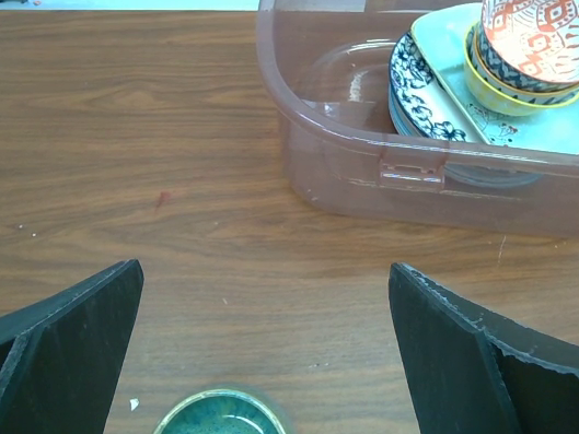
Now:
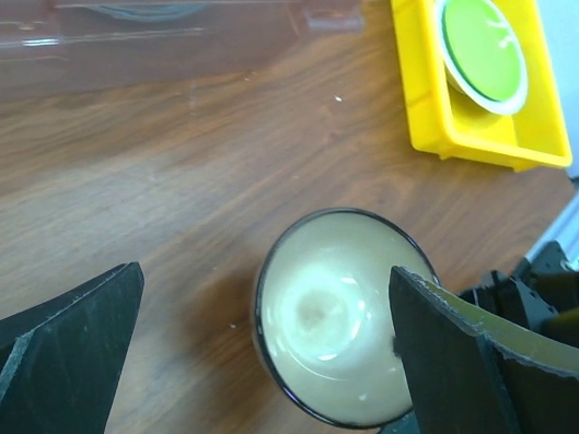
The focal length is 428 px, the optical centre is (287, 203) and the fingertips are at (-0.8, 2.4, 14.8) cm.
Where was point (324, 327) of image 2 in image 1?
out of view
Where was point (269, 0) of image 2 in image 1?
out of view
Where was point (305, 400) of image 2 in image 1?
out of view
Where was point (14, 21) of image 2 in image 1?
[420, 167]
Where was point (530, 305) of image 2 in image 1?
out of view
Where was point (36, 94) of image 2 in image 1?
[392, 218]
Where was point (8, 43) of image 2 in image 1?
[414, 177]
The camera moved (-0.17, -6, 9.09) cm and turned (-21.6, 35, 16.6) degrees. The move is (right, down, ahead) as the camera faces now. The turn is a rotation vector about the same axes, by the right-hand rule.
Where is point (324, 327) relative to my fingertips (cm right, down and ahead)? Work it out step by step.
Same point in image 1: out of view, so can't triangulate
Estimated depth ≈ 29.6 cm
Right of the camera = (x − centre x) × depth ÷ focal length = (324 − 287) × 29.6 ÷ 428 = 2.6 cm
Down from the camera = (y − centre y) × depth ÷ focal length = (327 − 203) × 29.6 ÷ 428 = 8.6 cm
Offset = (right, down, depth) − fingertips = (2.6, 8.6, 29.6) − (-0.8, 2.4, 14.8) = (3.4, 6.2, 14.8) cm
Between the fingers? no
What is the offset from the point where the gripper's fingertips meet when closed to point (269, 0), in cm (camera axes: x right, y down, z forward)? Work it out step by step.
Same point in image 1: out of view, so can't triangulate
Estimated depth ≈ 22.9 cm
Right of the camera ≈ -0.9 cm
Down from the camera ≈ -11.0 cm
Offset = (right, down, depth) − fingertips = (-0.9, -11.0, 22.9) − (-0.8, 2.4, 14.8) = (-0.1, -13.4, 8.1) cm
Between the fingers? no
